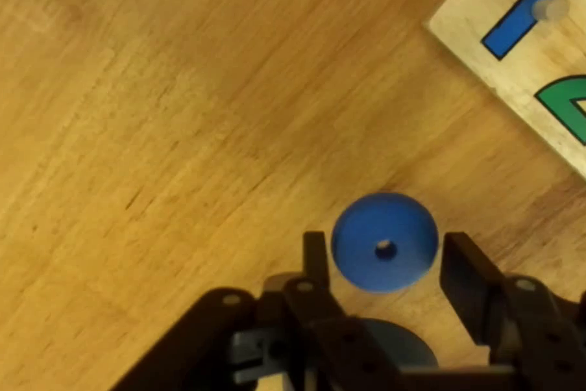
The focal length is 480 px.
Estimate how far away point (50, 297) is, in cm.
22.1
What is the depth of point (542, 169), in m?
0.185
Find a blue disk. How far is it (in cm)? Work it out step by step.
Position in the image: (383, 243)
Edges: (347, 279), (421, 205)
Size in the image = √((421 − 347)² + (279 − 205)²) = 105 px
True size ≈ 3.7 cm
Depth = focal length × true size / size in the image = 480 × 3.7 / 105 = 16.9 cm
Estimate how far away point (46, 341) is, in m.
0.232
